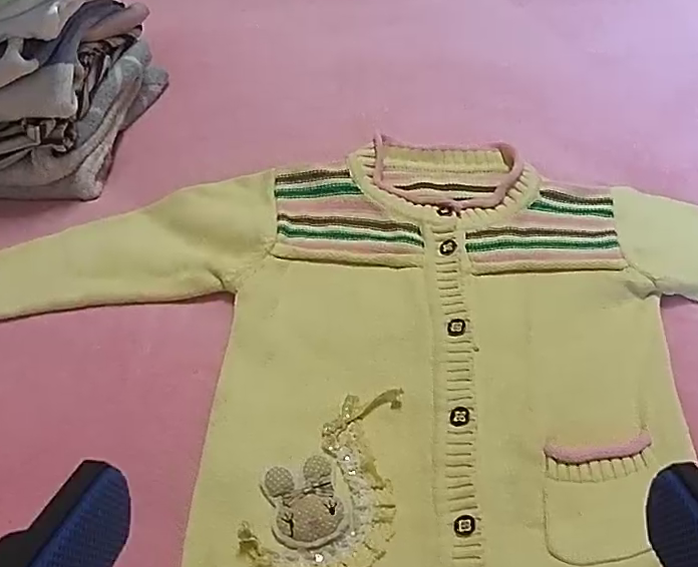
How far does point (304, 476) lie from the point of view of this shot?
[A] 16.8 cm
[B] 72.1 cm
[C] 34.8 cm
C
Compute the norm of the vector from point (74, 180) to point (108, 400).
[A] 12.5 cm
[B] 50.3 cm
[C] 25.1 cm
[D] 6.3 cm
C
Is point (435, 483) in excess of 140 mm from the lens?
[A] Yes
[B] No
A
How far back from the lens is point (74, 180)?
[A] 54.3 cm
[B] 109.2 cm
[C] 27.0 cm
A
